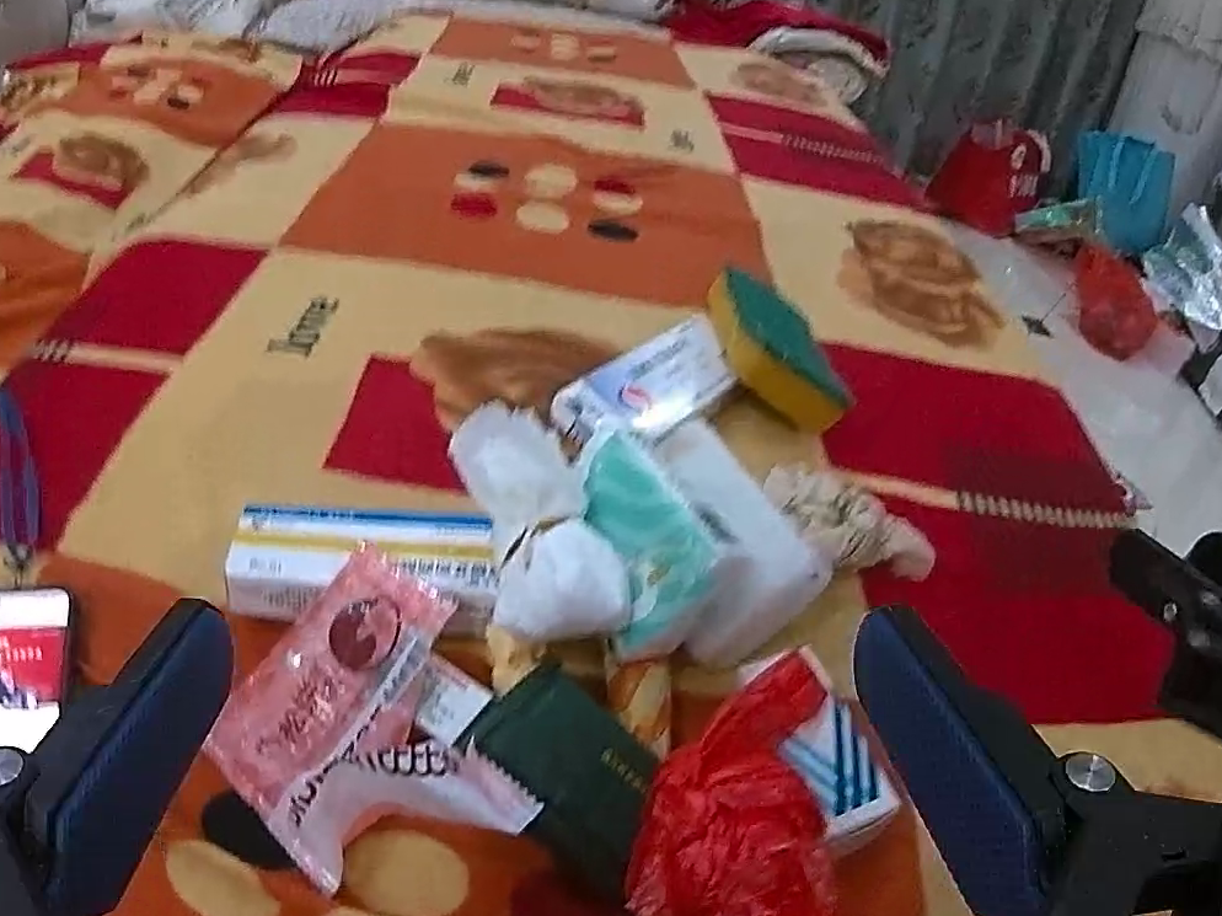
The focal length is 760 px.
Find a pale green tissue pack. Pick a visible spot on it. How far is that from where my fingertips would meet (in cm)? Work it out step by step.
Where the fingertips would meet: at (543, 605), depth ≈ 13.1 cm
Pale green tissue pack: at (654, 526), depth ≈ 25.1 cm
Ahead = object depth − fingertip depth = 25.1 − 13.1 = 12.0 cm
Right of the fingertips ≈ 3.7 cm
Down from the fingertips ≈ 0.5 cm
Total distance = √(ahead² + right² + down²) = √(12.0² + 3.7² + 0.5²) = 12.6 cm
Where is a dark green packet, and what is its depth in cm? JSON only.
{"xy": [574, 766], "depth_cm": 21.1}
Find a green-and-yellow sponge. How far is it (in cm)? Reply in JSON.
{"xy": [777, 333], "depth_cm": 37.0}
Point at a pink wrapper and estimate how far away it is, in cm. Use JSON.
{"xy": [327, 690], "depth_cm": 22.6}
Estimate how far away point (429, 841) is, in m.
0.211
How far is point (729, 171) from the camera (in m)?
0.661
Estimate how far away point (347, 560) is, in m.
0.260
